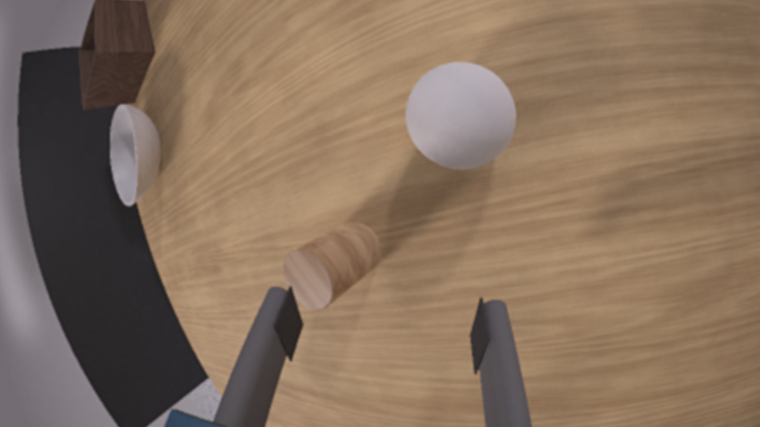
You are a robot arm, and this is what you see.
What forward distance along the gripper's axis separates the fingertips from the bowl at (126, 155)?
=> Approximately 164 millimetres.
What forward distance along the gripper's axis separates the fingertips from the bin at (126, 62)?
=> Approximately 171 millimetres.
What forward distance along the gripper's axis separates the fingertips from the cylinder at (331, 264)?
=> Approximately 22 millimetres.
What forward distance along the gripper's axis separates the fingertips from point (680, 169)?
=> Approximately 27 millimetres.
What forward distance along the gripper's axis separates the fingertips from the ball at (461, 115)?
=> Approximately 23 millimetres.
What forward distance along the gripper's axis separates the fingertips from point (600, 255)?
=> Approximately 25 millimetres.
